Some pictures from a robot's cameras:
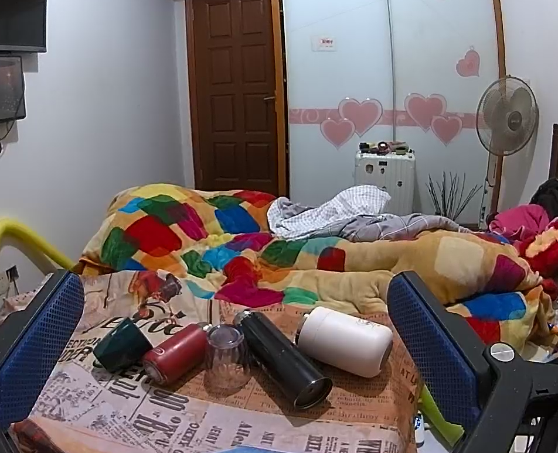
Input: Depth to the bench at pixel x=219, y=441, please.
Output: 0.42 metres.
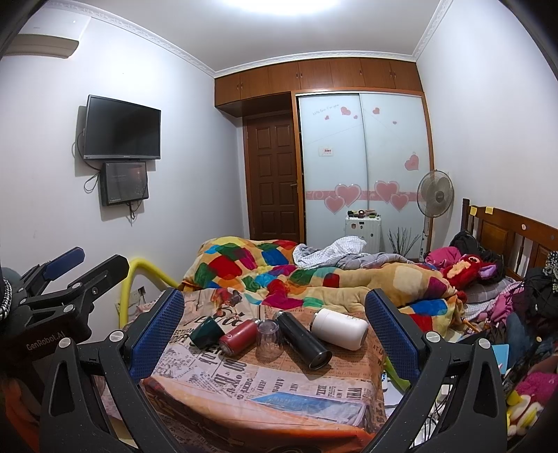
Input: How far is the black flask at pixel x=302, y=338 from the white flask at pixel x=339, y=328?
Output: 0.09 metres.
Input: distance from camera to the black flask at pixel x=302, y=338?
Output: 0.46 metres.
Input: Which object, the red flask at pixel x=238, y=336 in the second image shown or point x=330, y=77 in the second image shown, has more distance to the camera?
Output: Point x=330, y=77 in the second image shown.
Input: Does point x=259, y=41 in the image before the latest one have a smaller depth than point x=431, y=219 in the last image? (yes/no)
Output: No.
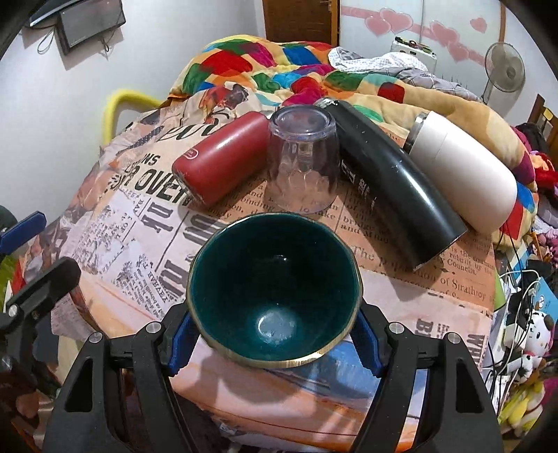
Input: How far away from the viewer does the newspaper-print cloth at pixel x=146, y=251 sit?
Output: 0.20 metres.
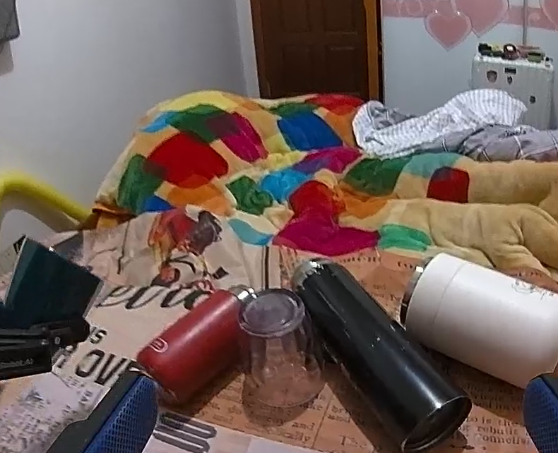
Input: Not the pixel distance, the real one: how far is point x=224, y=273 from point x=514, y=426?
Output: 0.46 metres.
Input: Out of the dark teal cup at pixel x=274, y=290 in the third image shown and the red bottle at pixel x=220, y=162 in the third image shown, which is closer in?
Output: The dark teal cup.
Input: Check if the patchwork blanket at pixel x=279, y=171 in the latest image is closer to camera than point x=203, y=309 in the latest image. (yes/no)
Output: No.
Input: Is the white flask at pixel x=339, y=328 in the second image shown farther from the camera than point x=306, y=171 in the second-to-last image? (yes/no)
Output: Yes.
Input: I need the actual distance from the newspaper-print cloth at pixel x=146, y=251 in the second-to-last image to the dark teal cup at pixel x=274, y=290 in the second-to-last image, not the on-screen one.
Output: 0.16 metres.
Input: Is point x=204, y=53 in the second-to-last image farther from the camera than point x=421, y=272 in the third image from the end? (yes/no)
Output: No.
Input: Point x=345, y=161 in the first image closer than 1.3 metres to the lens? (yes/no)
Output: No.
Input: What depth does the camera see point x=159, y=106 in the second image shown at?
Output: 1.48 metres.
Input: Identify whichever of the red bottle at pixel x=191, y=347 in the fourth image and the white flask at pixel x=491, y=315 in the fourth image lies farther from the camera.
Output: The red bottle.
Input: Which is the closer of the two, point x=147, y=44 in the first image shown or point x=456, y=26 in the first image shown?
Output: Point x=456, y=26 in the first image shown.
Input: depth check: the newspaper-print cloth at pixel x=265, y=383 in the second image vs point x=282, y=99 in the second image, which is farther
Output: Point x=282, y=99 in the second image.
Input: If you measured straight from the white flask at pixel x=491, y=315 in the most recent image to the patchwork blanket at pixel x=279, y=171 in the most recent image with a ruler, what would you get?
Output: 0.73 metres.
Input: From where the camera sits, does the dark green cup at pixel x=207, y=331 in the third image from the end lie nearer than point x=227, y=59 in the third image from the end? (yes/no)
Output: Yes.
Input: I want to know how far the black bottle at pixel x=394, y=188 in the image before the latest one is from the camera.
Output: 0.15 metres.
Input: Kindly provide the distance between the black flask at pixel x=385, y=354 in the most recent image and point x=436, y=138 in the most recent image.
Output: 0.77 metres.
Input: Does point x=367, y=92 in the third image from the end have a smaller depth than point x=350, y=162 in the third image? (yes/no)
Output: No.
